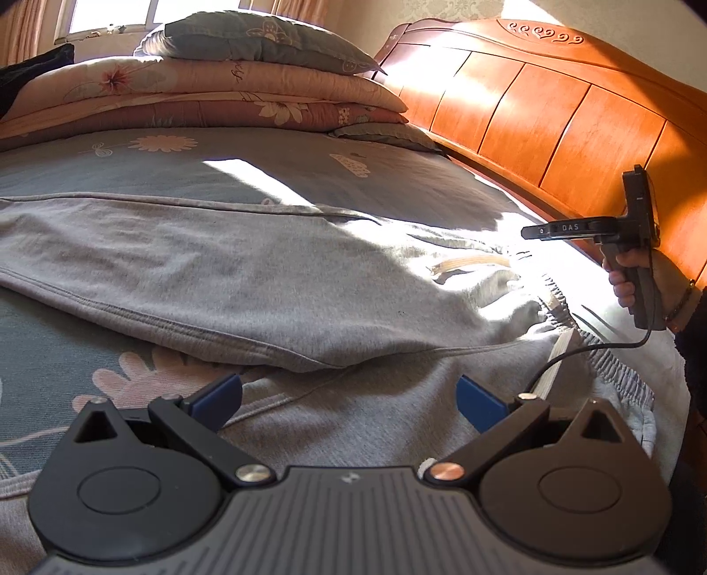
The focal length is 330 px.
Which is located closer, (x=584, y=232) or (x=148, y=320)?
(x=148, y=320)

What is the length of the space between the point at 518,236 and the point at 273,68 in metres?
0.758

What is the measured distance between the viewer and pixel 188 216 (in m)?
0.333

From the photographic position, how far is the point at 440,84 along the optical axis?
1071 millimetres

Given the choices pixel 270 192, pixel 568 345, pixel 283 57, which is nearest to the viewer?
pixel 568 345

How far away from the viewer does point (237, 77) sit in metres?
0.686

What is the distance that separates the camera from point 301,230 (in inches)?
14.17

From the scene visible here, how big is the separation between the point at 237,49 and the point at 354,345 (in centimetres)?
83.4

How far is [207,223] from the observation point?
0.333 meters

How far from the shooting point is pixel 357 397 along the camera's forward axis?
205mm

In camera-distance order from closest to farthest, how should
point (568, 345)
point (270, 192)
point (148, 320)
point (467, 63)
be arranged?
point (148, 320)
point (568, 345)
point (270, 192)
point (467, 63)

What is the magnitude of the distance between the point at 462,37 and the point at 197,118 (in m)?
1.098

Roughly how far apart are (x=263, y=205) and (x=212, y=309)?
7.89 inches

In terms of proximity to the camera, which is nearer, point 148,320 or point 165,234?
point 148,320

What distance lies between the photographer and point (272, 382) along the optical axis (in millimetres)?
196

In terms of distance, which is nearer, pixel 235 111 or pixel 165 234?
pixel 165 234

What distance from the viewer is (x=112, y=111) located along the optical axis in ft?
1.832

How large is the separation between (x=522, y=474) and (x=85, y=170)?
2.062ft

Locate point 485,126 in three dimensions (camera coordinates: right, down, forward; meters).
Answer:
(0.448, -0.568, 0.921)

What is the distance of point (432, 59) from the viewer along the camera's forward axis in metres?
1.111

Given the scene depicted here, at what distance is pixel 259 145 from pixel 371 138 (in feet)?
1.458

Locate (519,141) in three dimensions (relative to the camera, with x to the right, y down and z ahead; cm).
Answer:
(51.5, -47.7, 82.6)

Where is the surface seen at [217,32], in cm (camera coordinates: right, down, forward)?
(-32.0, -63.7, 55.0)
